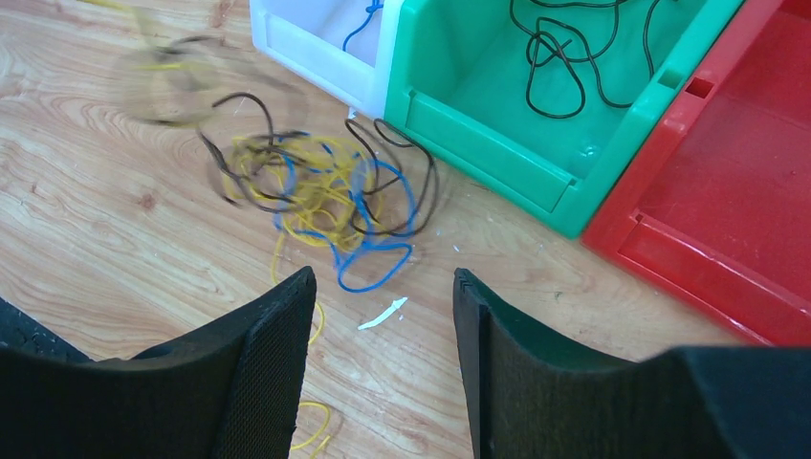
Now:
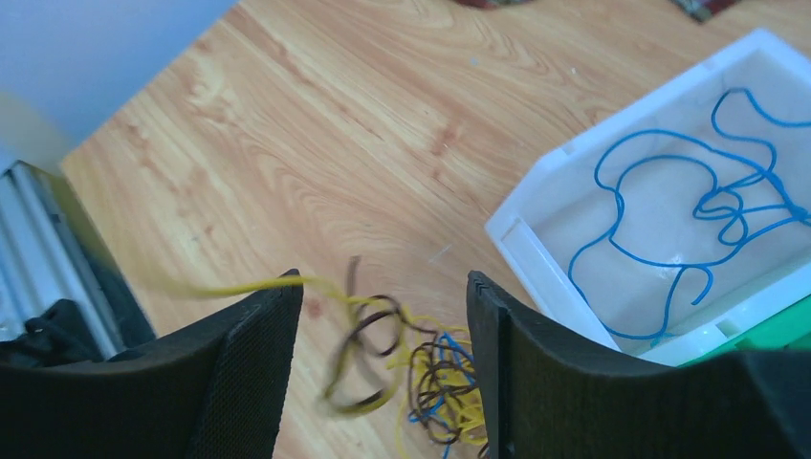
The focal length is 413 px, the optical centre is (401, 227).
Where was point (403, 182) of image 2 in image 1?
[196, 62]
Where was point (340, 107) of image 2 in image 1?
[125, 30]
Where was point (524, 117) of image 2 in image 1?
out of view
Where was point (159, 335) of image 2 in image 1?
[10, 301]
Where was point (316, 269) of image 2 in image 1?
[141, 170]
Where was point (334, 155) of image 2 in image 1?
[130, 70]
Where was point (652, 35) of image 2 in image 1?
out of view
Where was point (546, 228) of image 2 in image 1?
[321, 34]
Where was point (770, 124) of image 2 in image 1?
out of view
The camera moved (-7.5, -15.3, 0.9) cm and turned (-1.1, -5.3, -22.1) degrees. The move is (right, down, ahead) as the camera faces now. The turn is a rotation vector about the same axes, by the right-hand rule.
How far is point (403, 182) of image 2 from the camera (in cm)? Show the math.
Same point in image 1: (196, 62)
Lens distortion: small
With the camera's turn undone = (196, 62) rotated by (1.1, 5.3, 22.1) degrees = (315, 2)
Disparity in y = 2 - 182 = -180 px
Pixels from centre = 2 - 227 = -225 px
Depth = (focal length * move down - pixels from centre * move ahead) / disparity = (413 * (-15.3) - (-225) * 0.9) / (-180) = (-6318.9 - (-202.5)) / (-180) = -6116.4 / (-180) = 34.0 cm
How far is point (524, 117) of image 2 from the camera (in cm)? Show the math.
Same point in image 1: out of view, so can't triangulate
Depth by eye ≈ 32.7 cm
